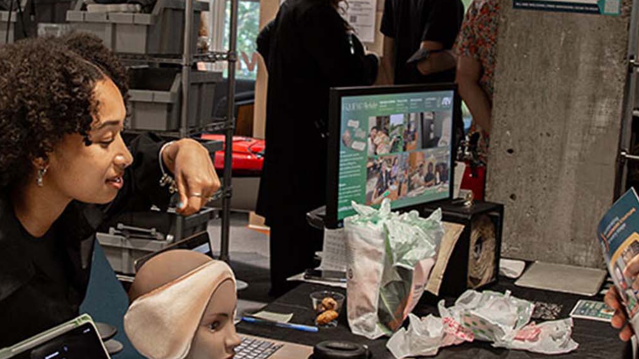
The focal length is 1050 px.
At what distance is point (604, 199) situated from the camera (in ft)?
9.92

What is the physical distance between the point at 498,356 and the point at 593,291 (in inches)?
27.6

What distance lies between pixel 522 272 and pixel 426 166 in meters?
0.42

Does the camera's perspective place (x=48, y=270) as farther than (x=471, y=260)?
No

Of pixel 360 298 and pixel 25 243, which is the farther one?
pixel 360 298

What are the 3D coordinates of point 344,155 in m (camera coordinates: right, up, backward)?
(0.06, 0.06, -2.49)

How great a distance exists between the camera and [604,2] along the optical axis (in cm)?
294

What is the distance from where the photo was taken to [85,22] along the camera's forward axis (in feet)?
15.5

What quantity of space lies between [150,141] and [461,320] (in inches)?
30.4

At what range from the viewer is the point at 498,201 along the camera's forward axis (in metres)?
3.16

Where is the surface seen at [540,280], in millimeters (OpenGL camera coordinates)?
(599, -275, -2832)

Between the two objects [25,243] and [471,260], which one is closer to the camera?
[25,243]

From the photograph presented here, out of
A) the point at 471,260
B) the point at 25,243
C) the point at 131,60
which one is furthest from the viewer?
the point at 131,60

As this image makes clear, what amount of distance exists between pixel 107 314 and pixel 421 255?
0.70 metres

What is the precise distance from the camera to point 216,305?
168cm

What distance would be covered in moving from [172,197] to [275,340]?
43 centimetres

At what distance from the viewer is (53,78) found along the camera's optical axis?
1.65 meters

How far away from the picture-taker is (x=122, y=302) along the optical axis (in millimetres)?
2326

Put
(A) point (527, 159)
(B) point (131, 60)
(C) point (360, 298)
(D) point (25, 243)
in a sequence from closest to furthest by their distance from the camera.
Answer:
(D) point (25, 243)
(C) point (360, 298)
(A) point (527, 159)
(B) point (131, 60)

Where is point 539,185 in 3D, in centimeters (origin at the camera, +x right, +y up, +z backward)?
(65, -2, -310)

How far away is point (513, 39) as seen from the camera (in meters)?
3.06

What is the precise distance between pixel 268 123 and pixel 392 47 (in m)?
0.77

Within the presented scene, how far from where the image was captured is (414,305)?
7.57 feet
